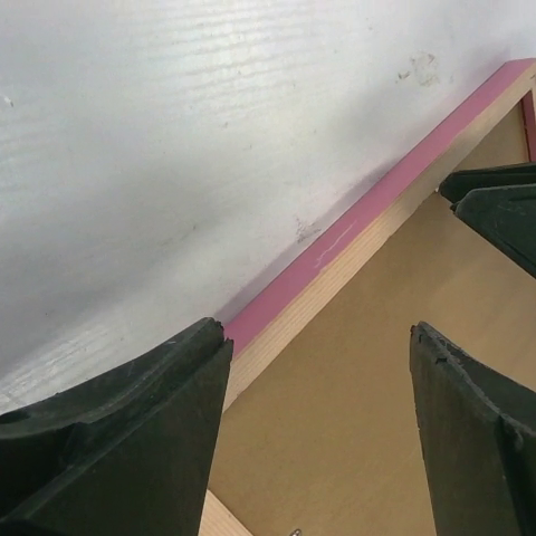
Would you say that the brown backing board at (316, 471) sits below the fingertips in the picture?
Yes.
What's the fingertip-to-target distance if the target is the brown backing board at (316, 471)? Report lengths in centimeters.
13.1 cm.
